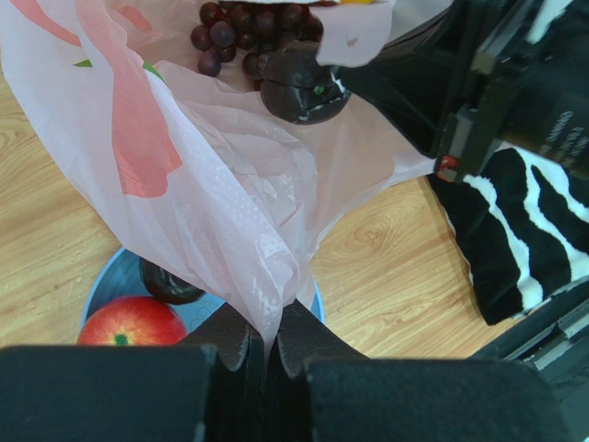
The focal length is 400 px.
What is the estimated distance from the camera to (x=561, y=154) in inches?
6.66

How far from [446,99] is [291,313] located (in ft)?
0.448

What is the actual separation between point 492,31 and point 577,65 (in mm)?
35

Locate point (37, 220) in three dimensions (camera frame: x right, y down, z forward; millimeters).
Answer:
(-210, 0, 309)

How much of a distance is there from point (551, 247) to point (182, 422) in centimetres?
49.5

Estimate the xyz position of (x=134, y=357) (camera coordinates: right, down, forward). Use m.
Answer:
(-0.013, 0.011, 0.032)

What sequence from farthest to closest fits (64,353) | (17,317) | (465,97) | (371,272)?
(371,272) > (17,317) > (465,97) > (64,353)

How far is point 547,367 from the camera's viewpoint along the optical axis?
0.462 metres

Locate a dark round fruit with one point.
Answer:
[302, 88]

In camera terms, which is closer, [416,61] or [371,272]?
[416,61]

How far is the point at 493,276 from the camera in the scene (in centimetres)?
41.3

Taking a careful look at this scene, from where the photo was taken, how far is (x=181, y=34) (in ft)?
1.128

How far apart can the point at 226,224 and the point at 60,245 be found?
271 millimetres

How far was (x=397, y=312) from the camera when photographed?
1.337ft

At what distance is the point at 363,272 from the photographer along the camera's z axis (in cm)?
39.9

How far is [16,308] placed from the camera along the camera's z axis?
0.984ft

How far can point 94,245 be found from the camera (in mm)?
322

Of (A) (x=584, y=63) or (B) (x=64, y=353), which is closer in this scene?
(B) (x=64, y=353)
